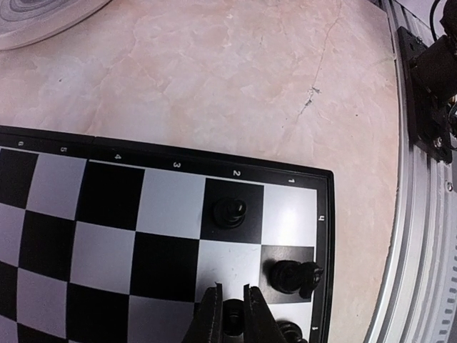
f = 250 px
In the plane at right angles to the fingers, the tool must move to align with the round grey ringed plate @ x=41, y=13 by 0.164 m left and 0.146 m up.
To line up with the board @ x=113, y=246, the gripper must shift left.
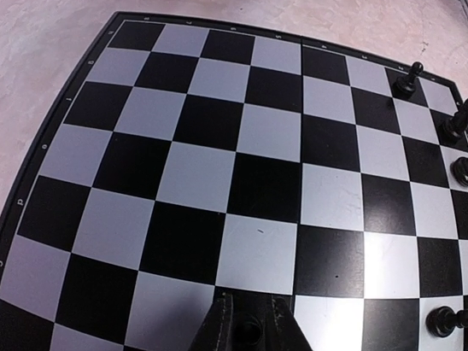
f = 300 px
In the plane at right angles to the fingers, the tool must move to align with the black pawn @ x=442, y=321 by 0.091 m right and 0.027 m down.
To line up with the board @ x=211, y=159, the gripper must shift left.
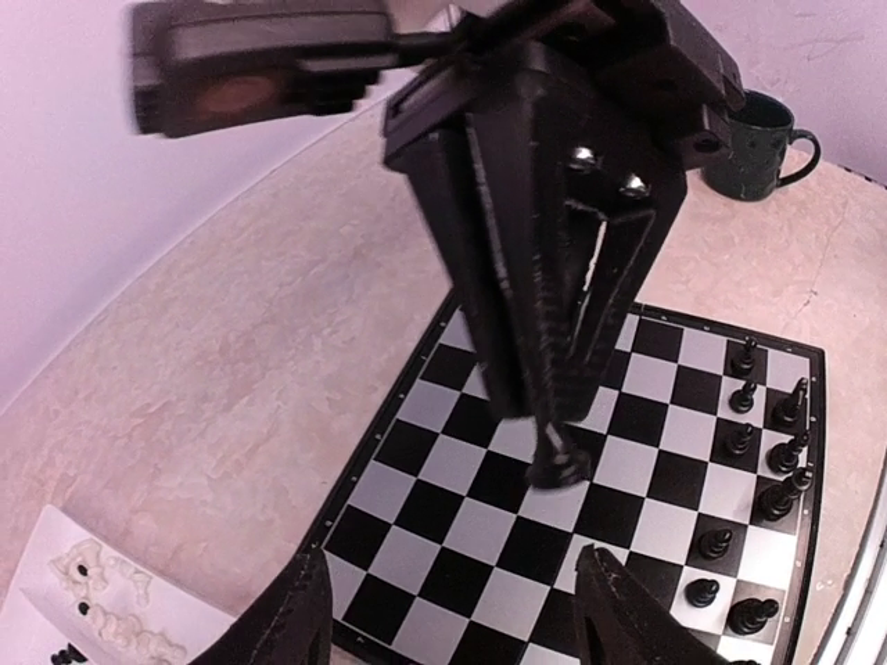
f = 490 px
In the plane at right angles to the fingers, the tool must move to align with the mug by 0.277 m right and 0.055 m up.
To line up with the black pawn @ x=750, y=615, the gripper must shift right.
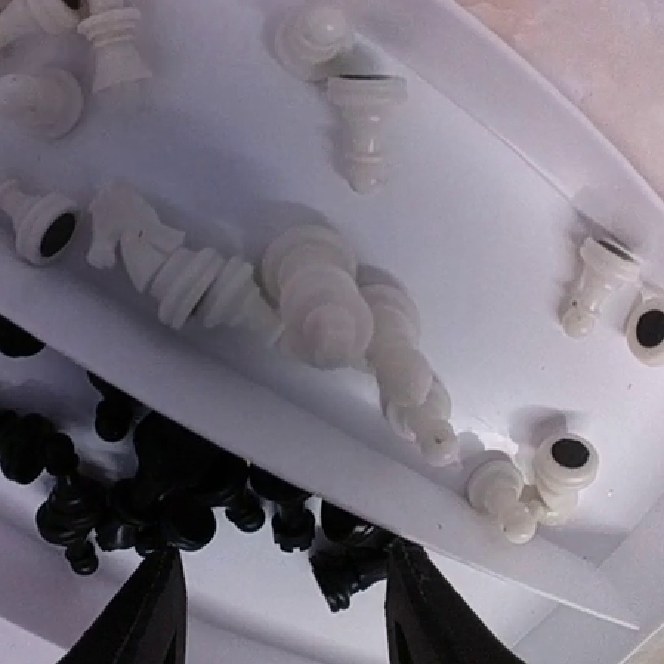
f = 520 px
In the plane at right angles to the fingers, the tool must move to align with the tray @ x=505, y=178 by 0.049 m right and 0.068 m up.
